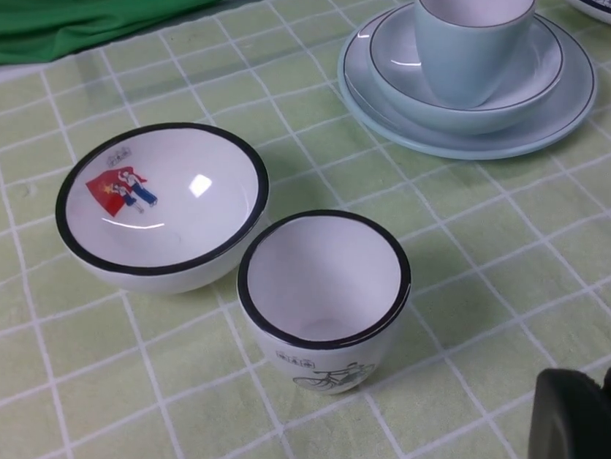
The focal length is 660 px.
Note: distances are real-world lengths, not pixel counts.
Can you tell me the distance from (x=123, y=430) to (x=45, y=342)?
71mm

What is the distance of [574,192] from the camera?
0.410 m

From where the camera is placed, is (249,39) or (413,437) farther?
(249,39)

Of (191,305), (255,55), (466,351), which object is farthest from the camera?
(255,55)

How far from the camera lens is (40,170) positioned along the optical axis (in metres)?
0.444

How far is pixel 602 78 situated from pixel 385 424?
0.314m

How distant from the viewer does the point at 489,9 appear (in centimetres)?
41.9

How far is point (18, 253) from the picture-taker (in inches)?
15.72

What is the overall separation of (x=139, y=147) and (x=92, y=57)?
167 millimetres

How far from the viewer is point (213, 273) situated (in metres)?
0.339

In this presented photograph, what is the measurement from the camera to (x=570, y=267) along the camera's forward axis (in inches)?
14.71

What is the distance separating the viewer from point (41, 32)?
0.526 metres

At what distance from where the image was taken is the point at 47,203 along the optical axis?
0.424 m

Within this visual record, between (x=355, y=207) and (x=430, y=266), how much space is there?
6.3 cm

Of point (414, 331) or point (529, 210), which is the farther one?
point (529, 210)

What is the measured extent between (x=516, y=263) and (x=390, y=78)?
0.148 metres

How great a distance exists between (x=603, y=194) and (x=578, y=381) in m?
0.338

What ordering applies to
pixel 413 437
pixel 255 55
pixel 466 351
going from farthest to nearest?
pixel 255 55, pixel 466 351, pixel 413 437

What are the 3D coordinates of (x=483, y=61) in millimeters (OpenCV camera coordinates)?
(107, -100, 396)

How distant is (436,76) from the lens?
41.9 centimetres

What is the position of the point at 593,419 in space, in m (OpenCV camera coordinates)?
(0.042, 0.028, 0.095)

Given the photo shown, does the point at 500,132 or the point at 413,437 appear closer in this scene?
the point at 413,437

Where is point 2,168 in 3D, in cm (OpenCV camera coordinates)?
(-19.8, -4.0, 44.7)
